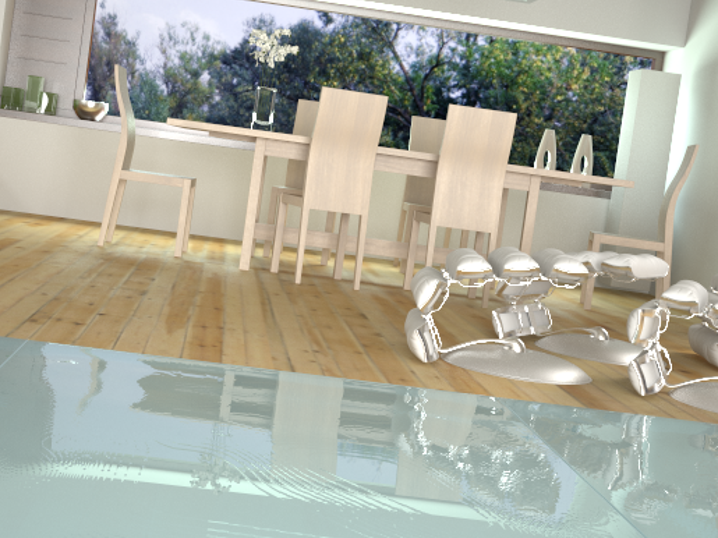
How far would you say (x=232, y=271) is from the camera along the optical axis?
6.51 meters

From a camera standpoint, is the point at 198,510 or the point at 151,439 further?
the point at 151,439

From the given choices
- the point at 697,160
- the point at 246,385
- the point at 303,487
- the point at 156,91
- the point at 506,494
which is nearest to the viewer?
the point at 303,487

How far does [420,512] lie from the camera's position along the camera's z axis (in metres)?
2.44

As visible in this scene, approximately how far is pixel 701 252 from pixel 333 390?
16.8 ft

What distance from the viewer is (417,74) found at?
912cm

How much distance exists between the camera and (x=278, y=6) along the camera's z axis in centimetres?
896

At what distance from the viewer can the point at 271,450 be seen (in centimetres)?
276

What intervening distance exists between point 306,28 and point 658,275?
447 cm

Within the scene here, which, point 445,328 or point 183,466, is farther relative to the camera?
point 445,328

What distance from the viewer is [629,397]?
420cm

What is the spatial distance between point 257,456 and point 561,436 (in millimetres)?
1029

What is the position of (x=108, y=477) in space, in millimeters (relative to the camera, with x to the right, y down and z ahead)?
(-479, 397, 2367)

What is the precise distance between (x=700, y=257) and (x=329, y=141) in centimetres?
304

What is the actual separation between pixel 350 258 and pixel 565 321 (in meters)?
2.40

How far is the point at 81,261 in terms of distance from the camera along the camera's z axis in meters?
5.98

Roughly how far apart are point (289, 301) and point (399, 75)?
13.0 ft

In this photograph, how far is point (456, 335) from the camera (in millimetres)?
5192

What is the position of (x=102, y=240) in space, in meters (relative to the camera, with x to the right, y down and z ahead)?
(-1.44, -0.16, 6.87)

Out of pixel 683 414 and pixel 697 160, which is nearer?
pixel 683 414

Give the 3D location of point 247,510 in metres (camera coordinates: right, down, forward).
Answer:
(-0.21, 0.44, 2.28)

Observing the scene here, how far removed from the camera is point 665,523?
263 centimetres

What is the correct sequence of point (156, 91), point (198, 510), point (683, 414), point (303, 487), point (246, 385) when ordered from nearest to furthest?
point (198, 510)
point (303, 487)
point (246, 385)
point (683, 414)
point (156, 91)
